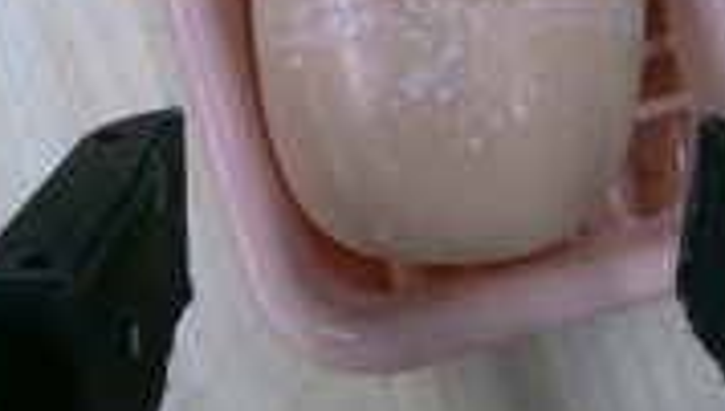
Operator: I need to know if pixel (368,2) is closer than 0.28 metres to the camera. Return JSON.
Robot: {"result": true}
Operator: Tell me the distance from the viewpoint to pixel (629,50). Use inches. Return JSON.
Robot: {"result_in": 4.9}
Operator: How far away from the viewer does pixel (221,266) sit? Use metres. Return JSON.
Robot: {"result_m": 0.169}
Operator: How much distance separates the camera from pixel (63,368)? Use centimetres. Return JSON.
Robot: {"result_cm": 6.8}
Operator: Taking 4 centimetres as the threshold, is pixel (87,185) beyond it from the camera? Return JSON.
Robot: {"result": true}
